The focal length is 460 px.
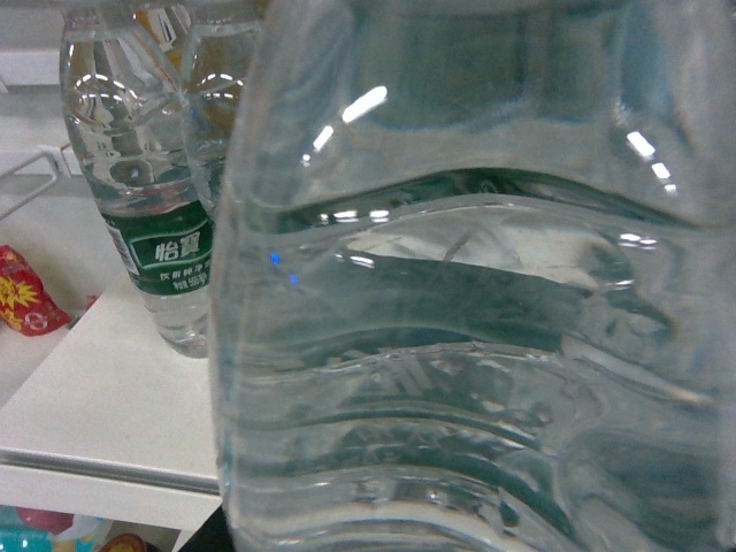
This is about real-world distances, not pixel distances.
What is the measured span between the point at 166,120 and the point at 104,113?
0.027 metres

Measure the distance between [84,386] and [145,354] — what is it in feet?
0.134

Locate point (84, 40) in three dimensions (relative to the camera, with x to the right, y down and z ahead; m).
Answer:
(-0.130, -0.109, 0.199)

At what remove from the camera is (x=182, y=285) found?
264 mm

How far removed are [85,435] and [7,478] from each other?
0.047 meters

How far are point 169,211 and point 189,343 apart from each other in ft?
0.333

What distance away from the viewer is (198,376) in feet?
0.986

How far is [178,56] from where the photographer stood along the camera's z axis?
0.218m

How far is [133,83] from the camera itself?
8.10 inches

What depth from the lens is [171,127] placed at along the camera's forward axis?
0.217m

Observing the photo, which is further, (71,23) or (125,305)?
(125,305)

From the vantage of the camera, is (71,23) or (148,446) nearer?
(71,23)

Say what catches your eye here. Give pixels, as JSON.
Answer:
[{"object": "bottle", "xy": [483, 323]}]

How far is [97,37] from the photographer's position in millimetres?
198

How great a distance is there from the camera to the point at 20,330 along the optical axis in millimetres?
667

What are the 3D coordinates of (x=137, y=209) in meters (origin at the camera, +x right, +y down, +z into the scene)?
(-0.122, -0.040, 0.231)

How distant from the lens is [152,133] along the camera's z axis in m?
0.215
